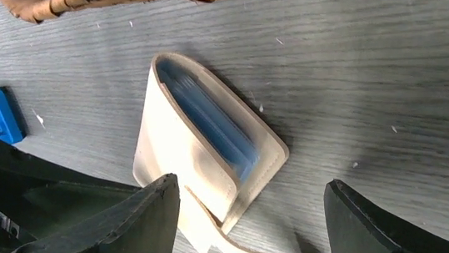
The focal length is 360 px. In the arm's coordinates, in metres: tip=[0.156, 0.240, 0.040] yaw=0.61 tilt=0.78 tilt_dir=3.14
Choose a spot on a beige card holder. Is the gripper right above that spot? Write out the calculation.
Beige card holder: pixel (174, 149)
Going straight down, the gripper lands at: (285, 163)
Gap right in the image ≈ -0.045 m
Gap up in the image ≈ 0.003 m
Image right, in the arm's axes = (cos(yaw), sin(yaw)) = (cos(0.61), sin(0.61)) = (0.820, 0.573)
Image up, in the arm's axes = (-sin(yaw), cos(yaw)) = (-0.573, 0.820)
Move = gap right × image right + gap up × image up = -0.045 × (0.820, 0.573) + 0.003 × (-0.573, 0.820) = (-0.039, -0.023) m
New position = tip + move = (0.156, 0.240) + (-0.039, -0.023) = (0.117, 0.217) m
Length of the move = √((-0.039)² + (-0.023)²) = 0.045 m
Lined up (within 0.02 m)? 0.045 ≥ 0.02, so no
